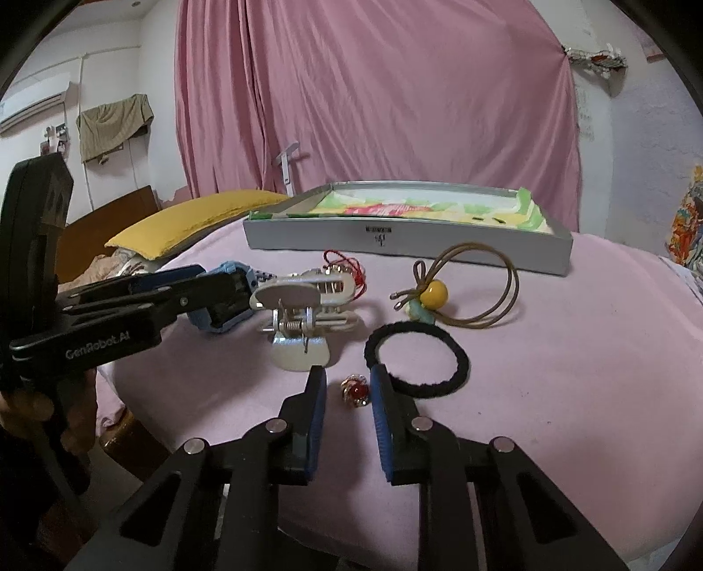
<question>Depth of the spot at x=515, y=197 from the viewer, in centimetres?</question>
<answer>35.5</answer>
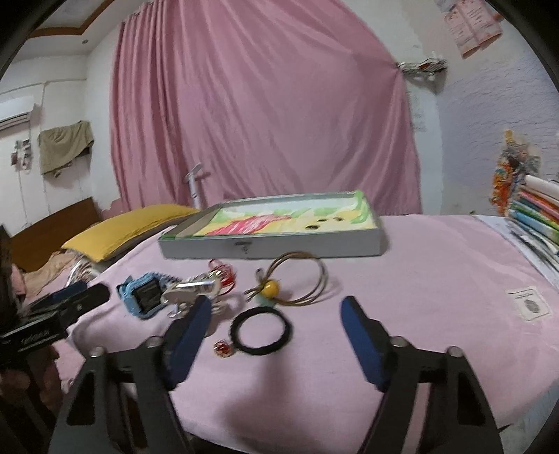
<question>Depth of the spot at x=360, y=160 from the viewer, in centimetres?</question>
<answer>115.4</answer>
